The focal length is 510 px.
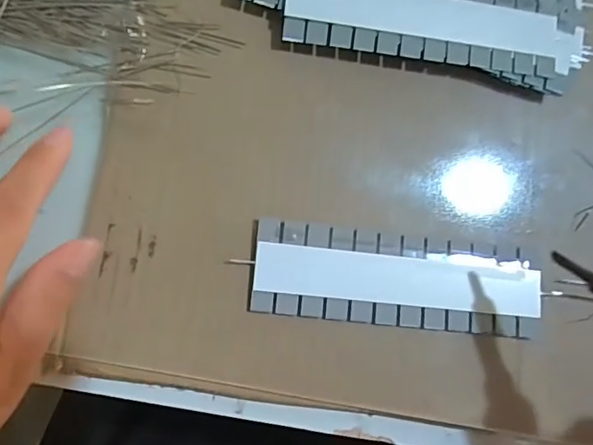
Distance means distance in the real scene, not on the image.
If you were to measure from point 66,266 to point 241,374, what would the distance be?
82mm

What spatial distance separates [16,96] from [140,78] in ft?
0.17

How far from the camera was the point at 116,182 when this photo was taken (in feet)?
0.70

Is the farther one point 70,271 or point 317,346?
point 317,346

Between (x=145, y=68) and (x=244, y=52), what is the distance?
0.04m

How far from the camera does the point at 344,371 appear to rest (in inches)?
8.72

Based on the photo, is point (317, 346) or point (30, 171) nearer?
point (30, 171)

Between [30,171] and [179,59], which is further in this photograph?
[179,59]

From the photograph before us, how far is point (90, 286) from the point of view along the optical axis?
0.679 feet

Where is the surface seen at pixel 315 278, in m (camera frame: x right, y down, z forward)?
(0.008, 0.024, 0.220)

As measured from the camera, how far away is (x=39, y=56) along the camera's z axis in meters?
0.21

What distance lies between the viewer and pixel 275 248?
0.715 feet

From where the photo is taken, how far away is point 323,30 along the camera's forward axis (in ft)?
0.75

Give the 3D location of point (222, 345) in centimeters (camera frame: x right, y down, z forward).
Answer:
(-3.1, 5.1, 21.3)

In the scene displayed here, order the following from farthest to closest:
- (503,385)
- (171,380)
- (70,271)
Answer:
1. (503,385)
2. (171,380)
3. (70,271)

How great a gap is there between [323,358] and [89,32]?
0.570 feet

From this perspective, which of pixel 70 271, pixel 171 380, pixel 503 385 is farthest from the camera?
pixel 503 385

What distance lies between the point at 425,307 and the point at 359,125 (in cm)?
8.9

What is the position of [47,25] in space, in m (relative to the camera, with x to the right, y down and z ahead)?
(-0.108, -0.085, 0.214)

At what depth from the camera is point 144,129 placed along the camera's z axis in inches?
8.61

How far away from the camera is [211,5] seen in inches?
9.12

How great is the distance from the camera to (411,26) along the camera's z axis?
23.5 centimetres
